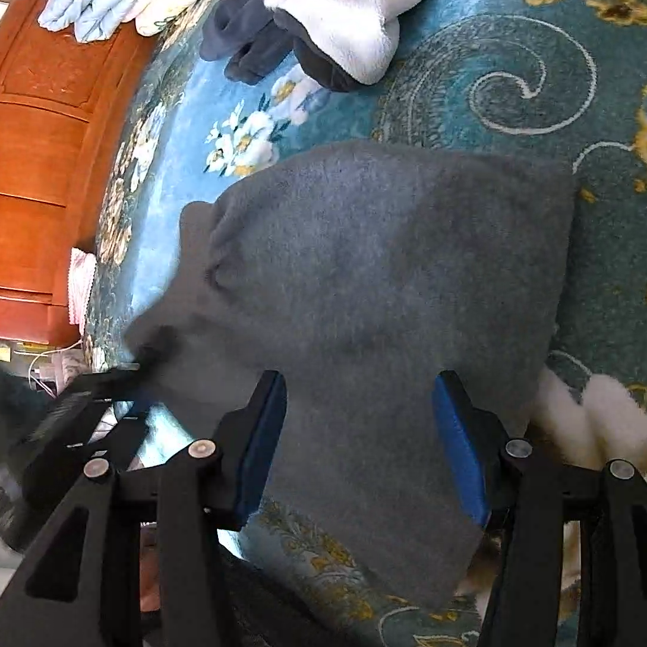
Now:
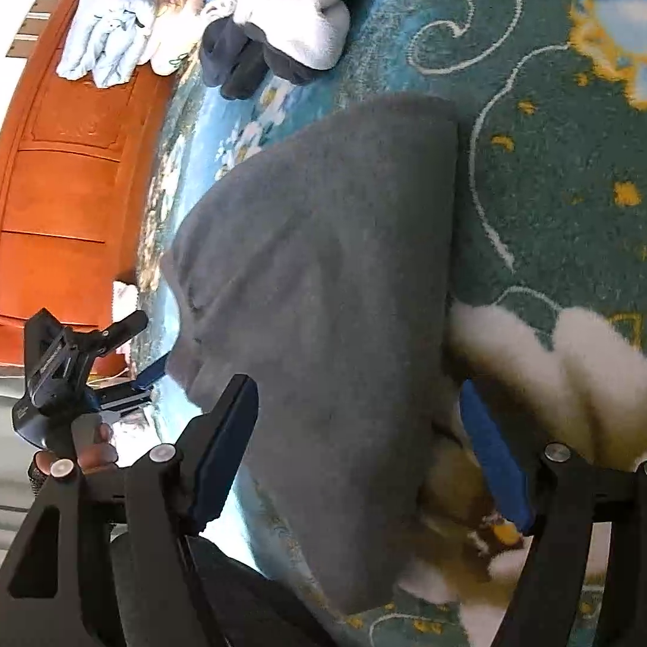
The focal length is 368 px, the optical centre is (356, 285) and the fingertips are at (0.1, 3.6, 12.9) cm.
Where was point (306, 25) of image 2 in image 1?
[363, 36]
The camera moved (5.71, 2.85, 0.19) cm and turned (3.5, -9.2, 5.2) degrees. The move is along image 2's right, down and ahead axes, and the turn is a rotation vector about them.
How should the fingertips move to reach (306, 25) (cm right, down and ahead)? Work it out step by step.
Match in image 1: (363, 36)
Lens distortion: too large to triangulate
Estimated depth ~ 20.1 cm
Right of the camera ~ -3.4 cm
Down from the camera ~ -17.5 cm
Offset = (right, down, depth) - fingertips = (-3.4, -17.5, 20.1) - (0.1, 3.6, 12.9) = (-3.5, -21.1, 7.2) cm
Would closing now pinch that exact spot? no
